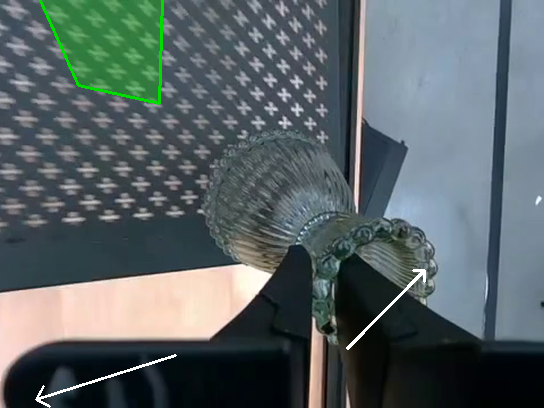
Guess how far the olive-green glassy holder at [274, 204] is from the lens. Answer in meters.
0.15 m.
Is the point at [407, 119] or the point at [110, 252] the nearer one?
The point at [110, 252].
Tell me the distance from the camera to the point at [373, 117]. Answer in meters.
1.29 m.
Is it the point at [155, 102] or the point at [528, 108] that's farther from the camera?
The point at [528, 108].
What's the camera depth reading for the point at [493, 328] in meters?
1.56 m.
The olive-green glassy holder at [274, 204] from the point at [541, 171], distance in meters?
1.86 m.
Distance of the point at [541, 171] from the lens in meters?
1.57 m.
